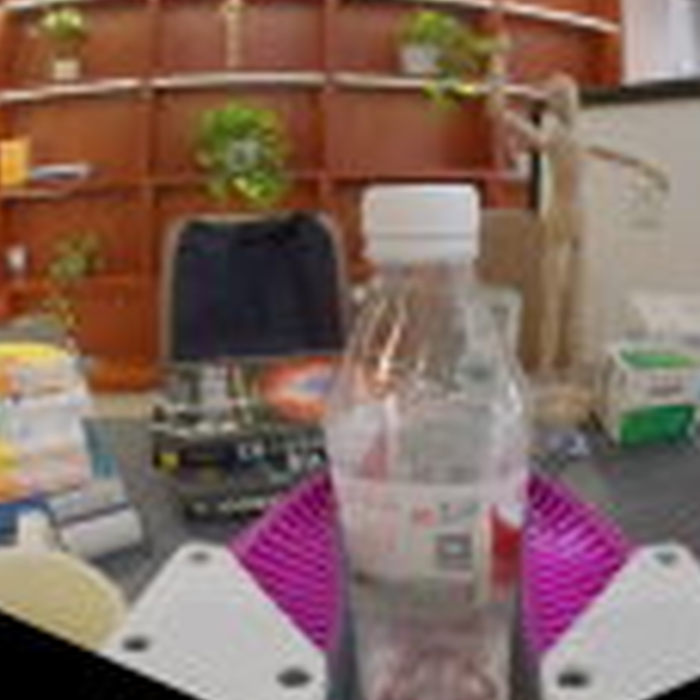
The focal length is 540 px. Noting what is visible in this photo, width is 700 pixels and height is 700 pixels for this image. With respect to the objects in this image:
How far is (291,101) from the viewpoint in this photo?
2184 millimetres

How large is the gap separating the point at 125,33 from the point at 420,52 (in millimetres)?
1353

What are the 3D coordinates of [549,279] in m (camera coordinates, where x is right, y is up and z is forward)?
(0.179, 0.061, 0.459)

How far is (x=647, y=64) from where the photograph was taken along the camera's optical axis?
7.468 feet

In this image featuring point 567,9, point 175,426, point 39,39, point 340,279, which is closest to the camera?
point 175,426

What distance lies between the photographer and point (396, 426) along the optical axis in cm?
10.8

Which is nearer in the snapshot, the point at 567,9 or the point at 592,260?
the point at 592,260

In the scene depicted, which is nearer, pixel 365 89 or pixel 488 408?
pixel 488 408

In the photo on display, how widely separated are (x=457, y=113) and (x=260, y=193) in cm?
104.9

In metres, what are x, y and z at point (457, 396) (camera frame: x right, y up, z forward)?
(0.022, -0.010, 0.108)

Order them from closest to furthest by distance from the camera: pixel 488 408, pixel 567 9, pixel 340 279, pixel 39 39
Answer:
1. pixel 488 408
2. pixel 340 279
3. pixel 39 39
4. pixel 567 9

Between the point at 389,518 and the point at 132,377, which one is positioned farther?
the point at 132,377

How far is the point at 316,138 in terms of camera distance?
2.253 m

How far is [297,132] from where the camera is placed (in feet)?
7.324

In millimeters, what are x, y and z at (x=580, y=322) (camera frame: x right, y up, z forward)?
(215, 22, 472)

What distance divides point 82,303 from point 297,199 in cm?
112.0

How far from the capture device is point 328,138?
213.5cm

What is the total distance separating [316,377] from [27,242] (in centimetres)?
232.5

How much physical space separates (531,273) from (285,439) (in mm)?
870

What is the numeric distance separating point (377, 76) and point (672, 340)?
2.007 metres

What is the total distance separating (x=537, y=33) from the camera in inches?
90.75

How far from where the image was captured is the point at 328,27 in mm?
1972

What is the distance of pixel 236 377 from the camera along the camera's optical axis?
1.634ft
